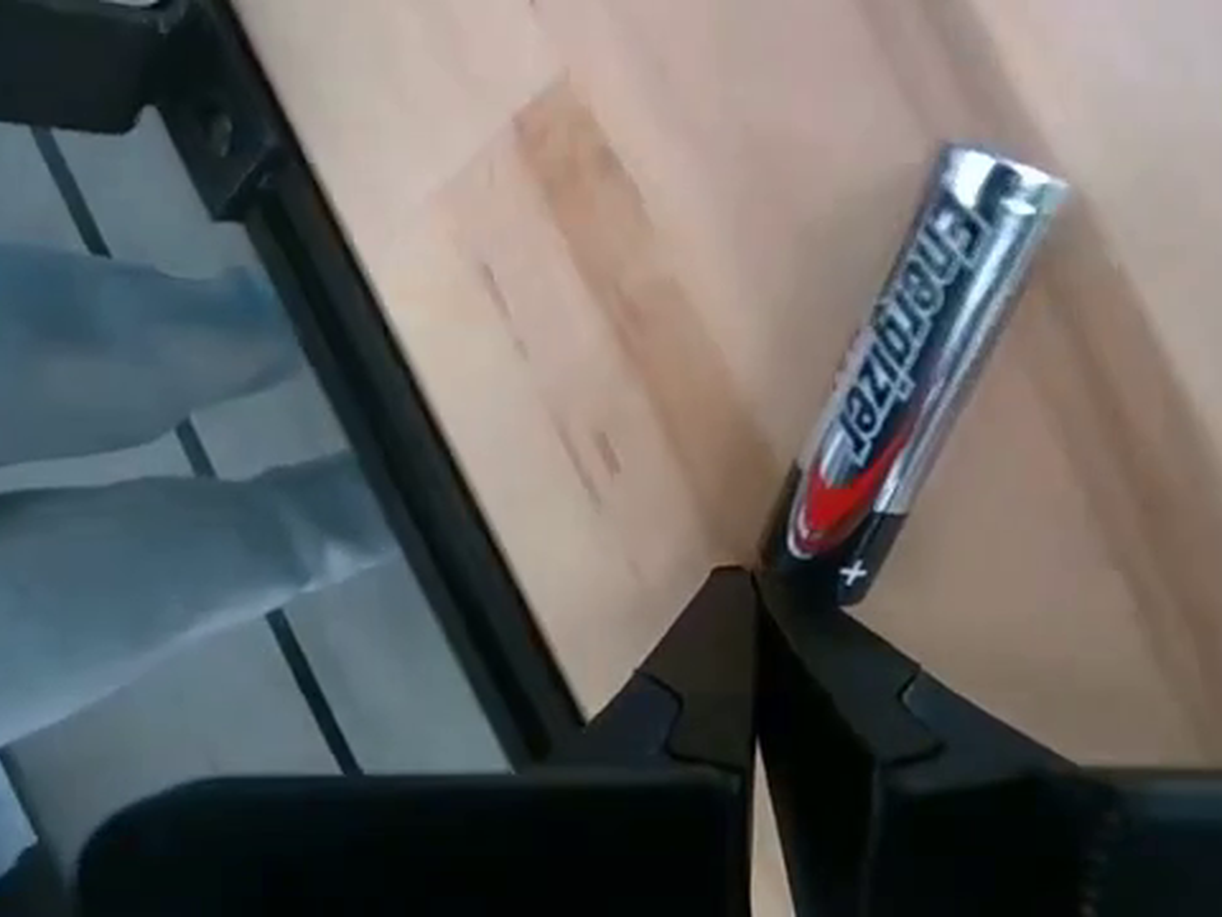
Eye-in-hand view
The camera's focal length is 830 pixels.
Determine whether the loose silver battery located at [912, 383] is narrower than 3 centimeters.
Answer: yes
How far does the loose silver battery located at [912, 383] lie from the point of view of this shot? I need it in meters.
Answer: ~0.086 meters
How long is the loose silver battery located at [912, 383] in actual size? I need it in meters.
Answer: ~0.047 meters
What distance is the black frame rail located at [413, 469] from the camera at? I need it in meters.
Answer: ~0.130 meters
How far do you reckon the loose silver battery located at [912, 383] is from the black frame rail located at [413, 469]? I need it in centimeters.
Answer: ~8.0 centimeters
